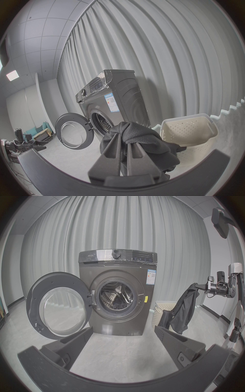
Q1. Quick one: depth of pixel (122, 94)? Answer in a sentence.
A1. The camera sees pixel (122, 94) at a depth of 39.9 centimeters.

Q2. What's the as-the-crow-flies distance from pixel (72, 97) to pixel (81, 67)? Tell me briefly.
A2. Straight-line distance, pixel (72, 97) to pixel (81, 67): 130.3 centimeters.

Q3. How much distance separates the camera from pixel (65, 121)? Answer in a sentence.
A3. From where the picture was taken, pixel (65, 121) is about 53.7 centimeters away.

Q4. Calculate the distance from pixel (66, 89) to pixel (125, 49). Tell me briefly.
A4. Straight-line distance, pixel (66, 89) to pixel (125, 49): 280.7 centimeters.

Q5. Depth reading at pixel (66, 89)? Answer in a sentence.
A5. Seen from the camera, pixel (66, 89) lies at a depth of 222.4 centimeters.

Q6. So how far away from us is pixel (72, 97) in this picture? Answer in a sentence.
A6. The scene depth at pixel (72, 97) is 197.9 centimeters.

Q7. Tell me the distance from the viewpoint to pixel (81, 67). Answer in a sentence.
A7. The distance between the lens and pixel (81, 67) is 122.0 centimeters.

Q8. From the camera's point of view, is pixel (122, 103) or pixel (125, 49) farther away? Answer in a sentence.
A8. As for pixel (125, 49) and pixel (122, 103), the farther away is pixel (125, 49).

